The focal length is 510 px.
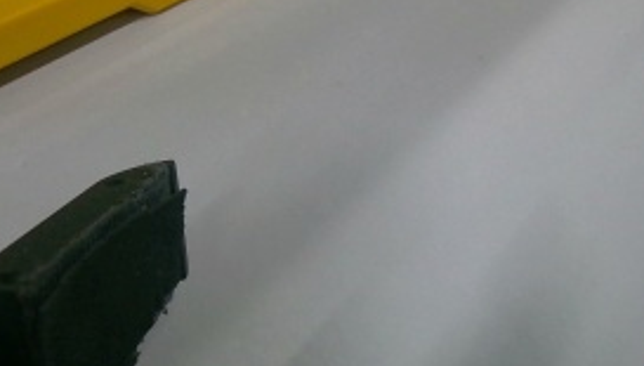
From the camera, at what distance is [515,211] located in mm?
160

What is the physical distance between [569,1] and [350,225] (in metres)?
0.164

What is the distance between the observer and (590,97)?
19.0 centimetres

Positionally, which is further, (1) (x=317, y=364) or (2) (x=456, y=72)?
(2) (x=456, y=72)

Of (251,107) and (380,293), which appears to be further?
(251,107)

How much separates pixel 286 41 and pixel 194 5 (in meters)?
0.045

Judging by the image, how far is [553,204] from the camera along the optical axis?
161mm

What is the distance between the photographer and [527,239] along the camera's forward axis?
154mm

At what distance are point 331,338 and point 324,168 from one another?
5.6cm

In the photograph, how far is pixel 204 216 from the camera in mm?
161

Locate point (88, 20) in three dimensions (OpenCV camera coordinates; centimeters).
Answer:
(-8.5, -6.0, 19.5)

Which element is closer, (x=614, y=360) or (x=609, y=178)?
(x=614, y=360)

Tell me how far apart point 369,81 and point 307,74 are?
24 millimetres

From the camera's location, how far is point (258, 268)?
15.1 centimetres

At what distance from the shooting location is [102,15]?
198 mm

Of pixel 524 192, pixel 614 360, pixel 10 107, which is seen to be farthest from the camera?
pixel 10 107

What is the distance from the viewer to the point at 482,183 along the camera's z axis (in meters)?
0.166

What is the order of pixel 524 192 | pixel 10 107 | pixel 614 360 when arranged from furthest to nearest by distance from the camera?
pixel 10 107
pixel 524 192
pixel 614 360

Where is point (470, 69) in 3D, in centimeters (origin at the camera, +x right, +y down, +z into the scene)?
(6.0, -4.6, 19.9)

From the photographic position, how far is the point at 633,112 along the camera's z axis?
18.5 cm

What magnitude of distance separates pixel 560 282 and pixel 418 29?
12.2 cm

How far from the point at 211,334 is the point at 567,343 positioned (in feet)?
0.312

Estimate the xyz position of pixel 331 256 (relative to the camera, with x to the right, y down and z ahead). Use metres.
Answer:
(0.003, 0.021, 0.153)
